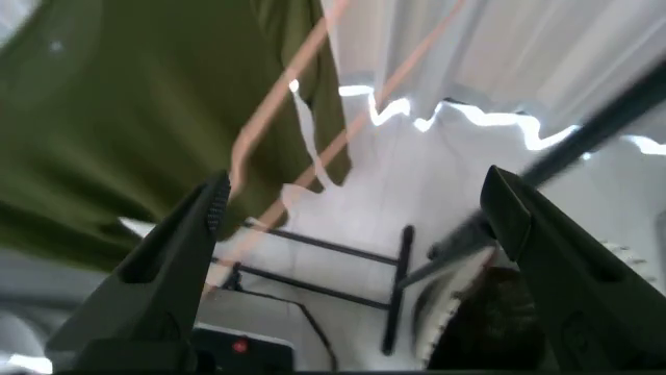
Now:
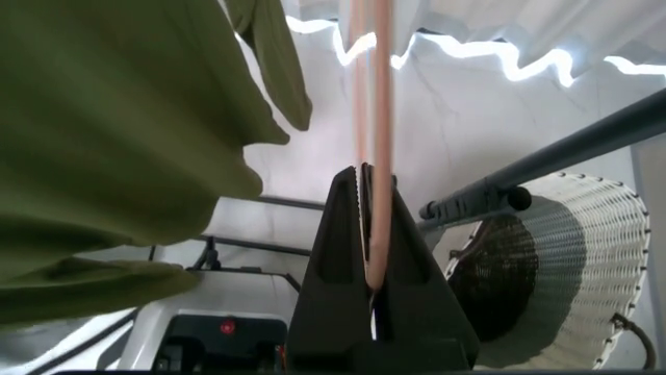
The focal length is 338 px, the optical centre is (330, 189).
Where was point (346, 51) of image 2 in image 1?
[378, 113]
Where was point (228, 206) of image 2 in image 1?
[258, 239]
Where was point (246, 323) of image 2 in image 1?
[257, 345]
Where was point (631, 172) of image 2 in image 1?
[654, 245]
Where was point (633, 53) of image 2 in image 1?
[653, 134]
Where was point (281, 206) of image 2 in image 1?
[304, 244]
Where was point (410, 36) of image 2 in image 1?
[436, 104]
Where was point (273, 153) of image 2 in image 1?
[303, 196]
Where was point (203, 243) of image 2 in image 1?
[229, 269]
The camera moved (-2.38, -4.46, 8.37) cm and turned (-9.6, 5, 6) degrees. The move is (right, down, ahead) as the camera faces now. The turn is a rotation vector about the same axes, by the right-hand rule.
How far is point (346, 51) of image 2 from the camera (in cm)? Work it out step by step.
Match in image 1: (378, 113)
Lens distortion: small
Corrected for the turn = (378, 113) rotated by (9.6, -5, -6) degrees = (338, 48)
Parallax in x = 338 − 346 = -8 px, too small to triangulate
Estimated depth ≈ 113.5 cm
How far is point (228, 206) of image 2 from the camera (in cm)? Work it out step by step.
Match in image 1: (258, 239)
Lens distortion: small
Corrected for the turn = (258, 239) rotated by (9.6, -5, -6) degrees = (230, 191)
Parallax in y = 191 − 206 = -15 px
Pixels from centre = 191 − 189 = 2 px
Depth = (focal length × move down − pixels from centre × move ahead) ÷ parallax = (338 × (-4.46) − 2 × 8.37) ÷ (-15) = (-1507.48 − 16.74) ÷ (-15) = -1524.22 ÷ (-15) = 101.6 cm
